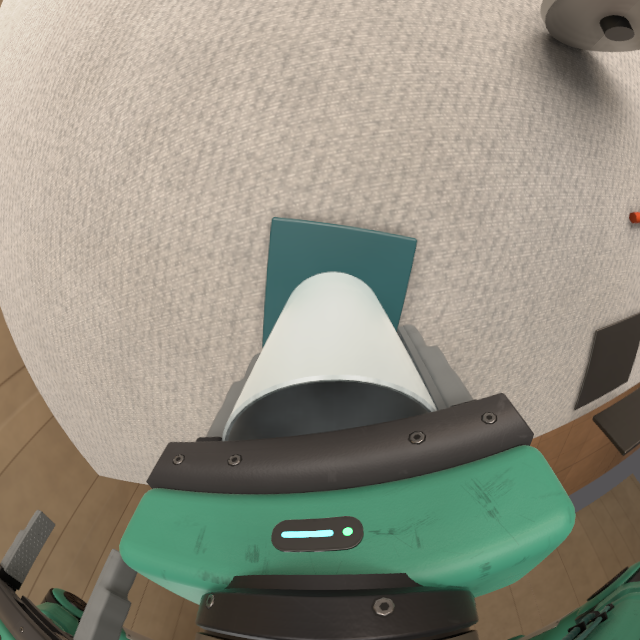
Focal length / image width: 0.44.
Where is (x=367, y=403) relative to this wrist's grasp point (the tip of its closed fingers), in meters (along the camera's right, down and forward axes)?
(0.019, 0.029, -0.007)

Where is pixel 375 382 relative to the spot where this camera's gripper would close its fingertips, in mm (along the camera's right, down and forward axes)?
(5, -4, -94)

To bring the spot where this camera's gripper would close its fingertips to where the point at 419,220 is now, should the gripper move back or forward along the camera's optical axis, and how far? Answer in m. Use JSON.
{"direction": "forward", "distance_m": 0.067}

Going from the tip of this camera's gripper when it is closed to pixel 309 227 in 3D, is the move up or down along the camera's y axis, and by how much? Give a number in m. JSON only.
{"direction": "up", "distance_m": 0.099}

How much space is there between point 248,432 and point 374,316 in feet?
0.238

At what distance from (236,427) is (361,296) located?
3.49 inches

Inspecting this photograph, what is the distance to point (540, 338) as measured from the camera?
0.269 meters

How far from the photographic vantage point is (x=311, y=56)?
17.3cm

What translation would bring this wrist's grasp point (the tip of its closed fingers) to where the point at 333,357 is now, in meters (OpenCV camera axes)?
(-0.005, -0.009, -0.085)

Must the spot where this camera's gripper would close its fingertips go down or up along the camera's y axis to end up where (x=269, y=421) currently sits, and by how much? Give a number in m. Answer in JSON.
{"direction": "down", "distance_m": 0.029}

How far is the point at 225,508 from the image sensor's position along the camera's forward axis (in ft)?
0.178

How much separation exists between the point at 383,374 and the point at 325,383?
11.7 cm

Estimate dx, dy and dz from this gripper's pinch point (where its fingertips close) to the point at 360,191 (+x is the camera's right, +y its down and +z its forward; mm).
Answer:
(26, -131, 60)

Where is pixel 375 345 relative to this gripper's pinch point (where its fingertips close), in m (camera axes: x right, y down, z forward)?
(0.009, -0.012, -0.074)

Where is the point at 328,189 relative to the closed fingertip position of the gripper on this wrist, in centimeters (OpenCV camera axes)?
(-0.2, -13.2, 6.0)

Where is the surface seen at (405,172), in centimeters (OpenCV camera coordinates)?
(7.5, -12.9, 21.4)

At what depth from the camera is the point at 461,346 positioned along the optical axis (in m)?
0.277

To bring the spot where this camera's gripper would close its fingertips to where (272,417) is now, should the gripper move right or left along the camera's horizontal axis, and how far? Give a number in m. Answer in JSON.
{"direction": "left", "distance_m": 0.032}

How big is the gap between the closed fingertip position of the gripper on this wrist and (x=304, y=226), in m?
0.122

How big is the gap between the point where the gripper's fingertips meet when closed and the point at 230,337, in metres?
0.157
